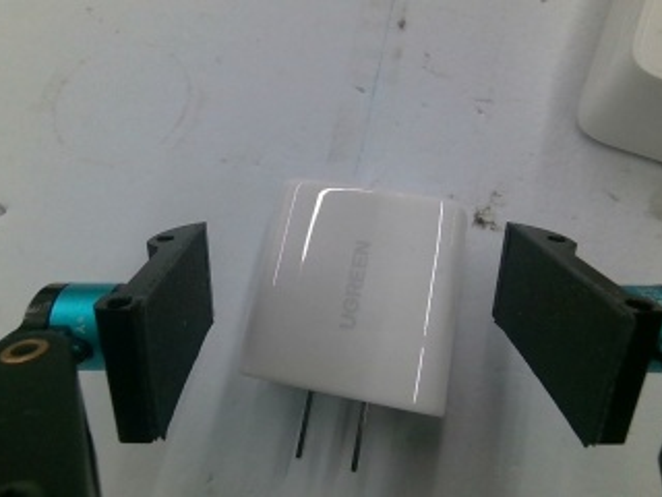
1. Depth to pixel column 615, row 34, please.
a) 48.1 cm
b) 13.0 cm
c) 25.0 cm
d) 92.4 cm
b)
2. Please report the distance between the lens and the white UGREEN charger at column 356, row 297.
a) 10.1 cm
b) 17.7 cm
a)
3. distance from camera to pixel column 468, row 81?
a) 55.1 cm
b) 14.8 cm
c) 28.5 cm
b)
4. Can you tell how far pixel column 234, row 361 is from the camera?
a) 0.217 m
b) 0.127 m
b)
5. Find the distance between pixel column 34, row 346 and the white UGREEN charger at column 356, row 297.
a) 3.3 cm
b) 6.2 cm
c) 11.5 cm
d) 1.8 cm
b)
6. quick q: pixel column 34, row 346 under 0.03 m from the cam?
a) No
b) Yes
a)
